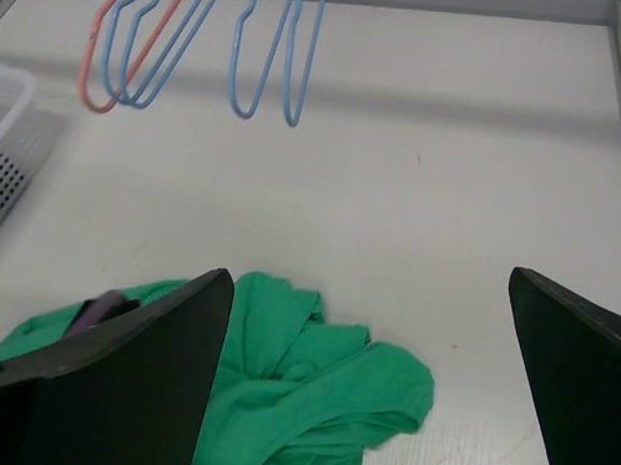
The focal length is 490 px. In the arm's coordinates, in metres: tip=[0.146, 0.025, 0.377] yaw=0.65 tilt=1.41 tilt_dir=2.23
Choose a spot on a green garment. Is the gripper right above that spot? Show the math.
Green garment: at (306, 393)
Where the gripper would land: (386, 430)
Offset right in the picture ≈ -0.073 m
Offset up in the picture ≈ 0.028 m
Picture right, in the arm's axes = (cos(yaw), sin(yaw)) = (cos(0.65), sin(0.65)) = (0.796, 0.605)
Picture up, in the arm's axes = (-sin(yaw), cos(yaw)) = (-0.605, 0.796)
Move = offset right × picture right + offset up × picture up = -0.073 × (0.796, 0.605) + 0.028 × (-0.605, 0.796) = (-0.075, -0.022) m
New position = tip + move = (0.146, 0.025) + (-0.075, -0.022) = (0.071, 0.003) m
Distance to move = √((-0.075)² + (-0.022)²) = 0.078 m
Lined up (within 0.02 m)? 0.078 ≥ 0.02, so no
